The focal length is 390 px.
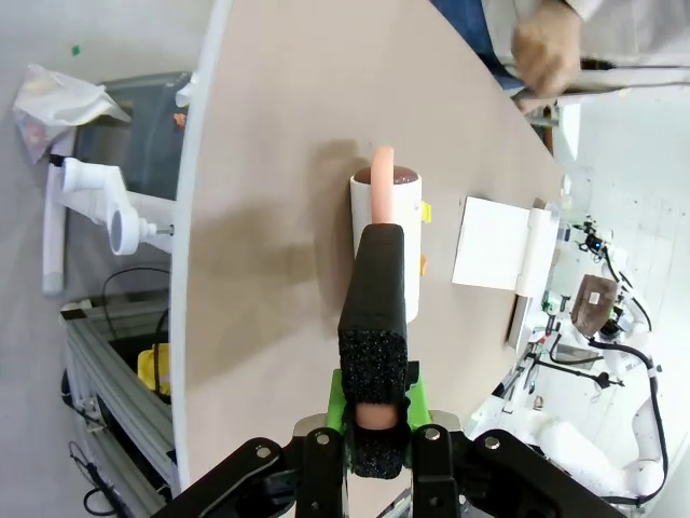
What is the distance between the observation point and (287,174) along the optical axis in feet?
0.693

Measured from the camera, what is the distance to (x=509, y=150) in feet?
1.788

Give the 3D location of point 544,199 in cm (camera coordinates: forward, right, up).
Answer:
(88.5, 50.1, 16.5)

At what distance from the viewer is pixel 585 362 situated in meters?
2.309

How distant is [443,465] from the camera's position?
0.275 feet

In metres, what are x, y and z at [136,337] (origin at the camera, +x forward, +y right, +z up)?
(0.839, -0.502, -0.174)

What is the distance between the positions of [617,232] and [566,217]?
161.4cm

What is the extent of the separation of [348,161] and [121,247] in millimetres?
197

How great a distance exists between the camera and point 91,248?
810 mm

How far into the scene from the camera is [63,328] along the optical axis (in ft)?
2.489

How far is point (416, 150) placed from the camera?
1.038 ft

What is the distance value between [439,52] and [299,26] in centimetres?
18.0

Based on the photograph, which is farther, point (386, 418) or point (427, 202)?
point (427, 202)

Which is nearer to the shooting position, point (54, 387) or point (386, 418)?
point (386, 418)

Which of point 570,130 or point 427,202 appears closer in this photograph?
point 427,202

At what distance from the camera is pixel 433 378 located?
48.1 centimetres

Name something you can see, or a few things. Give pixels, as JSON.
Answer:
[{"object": "roller", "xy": [387, 231]}, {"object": "scraps", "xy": [426, 214]}]

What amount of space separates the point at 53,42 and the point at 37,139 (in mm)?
230
